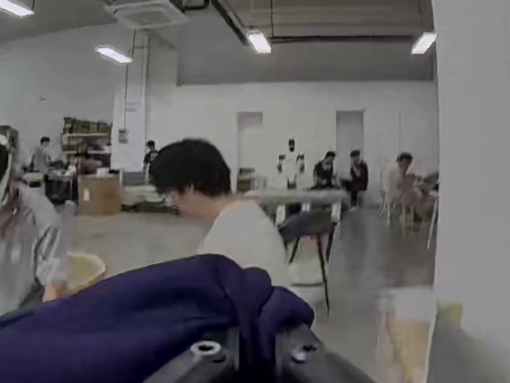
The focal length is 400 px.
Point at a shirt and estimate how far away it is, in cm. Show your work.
Location: (242, 234)
Edges: (214, 222), (286, 253)
Size in the image = √((286 − 214)² + (253 − 222)²) = 78 px
Actual size ≈ 23.9 cm
Distance from the camera = focal length × actual size ÷ size in the image = 400 × 23.9 ÷ 78 = 122.6 cm
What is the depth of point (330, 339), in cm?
254.2
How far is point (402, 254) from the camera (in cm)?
485.5
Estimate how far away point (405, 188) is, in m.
6.677
